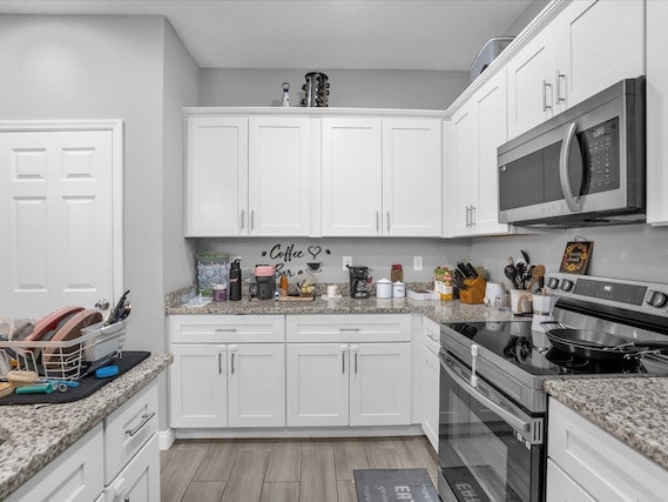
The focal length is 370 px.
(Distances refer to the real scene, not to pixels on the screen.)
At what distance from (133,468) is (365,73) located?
3216 millimetres

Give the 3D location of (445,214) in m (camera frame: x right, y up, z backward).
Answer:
(0.89, 0.29, -3.01)

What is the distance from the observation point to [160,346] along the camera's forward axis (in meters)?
2.49

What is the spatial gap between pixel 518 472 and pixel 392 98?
9.60ft

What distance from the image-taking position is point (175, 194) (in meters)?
2.73

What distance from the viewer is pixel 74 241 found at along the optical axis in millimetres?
2485

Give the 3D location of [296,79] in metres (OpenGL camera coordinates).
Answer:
(-0.33, 1.49, -3.24)

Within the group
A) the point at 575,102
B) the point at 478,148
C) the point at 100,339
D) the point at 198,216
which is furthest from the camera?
the point at 198,216

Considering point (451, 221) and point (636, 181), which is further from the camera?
point (451, 221)

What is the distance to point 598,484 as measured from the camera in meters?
0.93

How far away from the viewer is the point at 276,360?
256 cm

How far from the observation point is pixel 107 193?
248 cm

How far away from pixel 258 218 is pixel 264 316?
0.81 meters

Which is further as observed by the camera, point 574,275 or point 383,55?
point 383,55

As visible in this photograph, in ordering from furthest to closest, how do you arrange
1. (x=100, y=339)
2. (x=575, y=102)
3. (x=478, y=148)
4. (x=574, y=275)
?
(x=478, y=148), (x=574, y=275), (x=575, y=102), (x=100, y=339)

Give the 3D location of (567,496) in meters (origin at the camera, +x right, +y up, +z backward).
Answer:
(0.64, -0.67, -1.03)

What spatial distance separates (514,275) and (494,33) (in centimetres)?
178

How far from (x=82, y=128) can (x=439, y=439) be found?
2888 millimetres

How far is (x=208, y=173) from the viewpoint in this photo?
9.51ft

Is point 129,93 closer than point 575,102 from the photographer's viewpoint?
No

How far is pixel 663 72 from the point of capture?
1.13 m

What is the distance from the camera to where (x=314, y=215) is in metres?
2.96

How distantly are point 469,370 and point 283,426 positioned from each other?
1499mm
